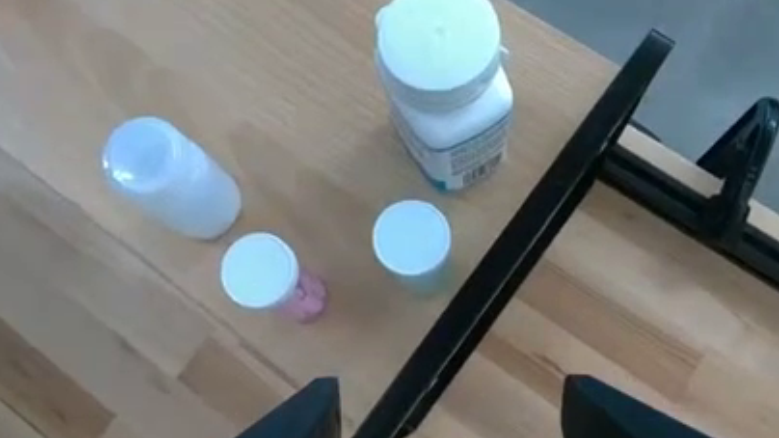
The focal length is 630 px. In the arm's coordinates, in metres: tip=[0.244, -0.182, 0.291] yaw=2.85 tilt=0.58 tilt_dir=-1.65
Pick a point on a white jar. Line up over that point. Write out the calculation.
White jar: pixel (438, 26)
Where the gripper would land: (483, 418)
Gap right in the picture ≈ -0.008 m
Gap up in the picture ≈ 0.120 m
Picture right, in the arm's axes = (cos(yaw), sin(yaw)) = (cos(2.85), sin(2.85)) = (-0.958, 0.287)
Picture up, in the arm's axes = (-sin(yaw), cos(yaw)) = (-0.287, -0.958)
Move = gap right × picture right + gap up × picture up = -0.008 × (-0.958, 0.287) + 0.120 × (-0.287, -0.958) = (-0.027, -0.117) m
New position = tip + move = (0.244, -0.182) + (-0.027, -0.117) = (0.217, -0.299) m
Distance to move = √((-0.027)² + (-0.117)²) = 0.120 m
Lined up before moving (within 0.02 m)? 0.120 ≥ 0.02, so no
